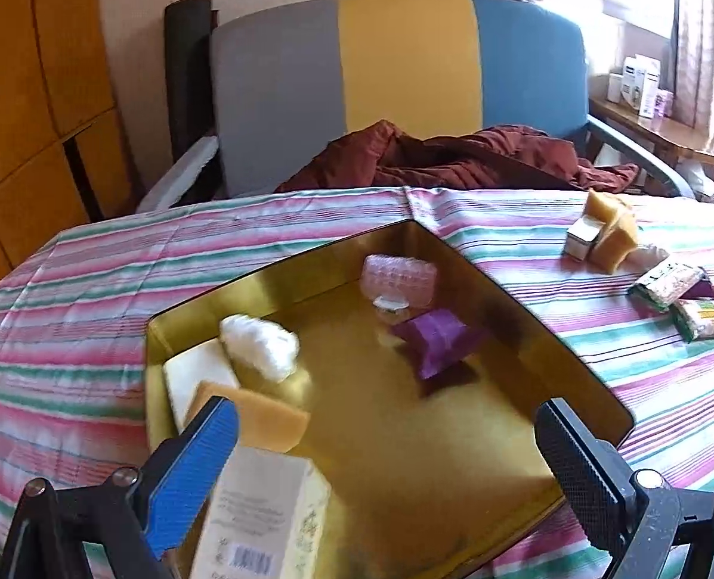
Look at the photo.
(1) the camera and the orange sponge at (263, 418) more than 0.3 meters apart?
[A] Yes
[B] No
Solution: B
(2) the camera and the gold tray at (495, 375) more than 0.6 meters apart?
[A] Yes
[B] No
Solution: B
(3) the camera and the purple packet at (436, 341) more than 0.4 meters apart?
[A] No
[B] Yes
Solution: A
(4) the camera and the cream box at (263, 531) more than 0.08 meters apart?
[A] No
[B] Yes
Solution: B
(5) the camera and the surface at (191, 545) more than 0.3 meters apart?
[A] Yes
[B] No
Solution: B
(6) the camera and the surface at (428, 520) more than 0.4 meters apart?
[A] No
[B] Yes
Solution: A
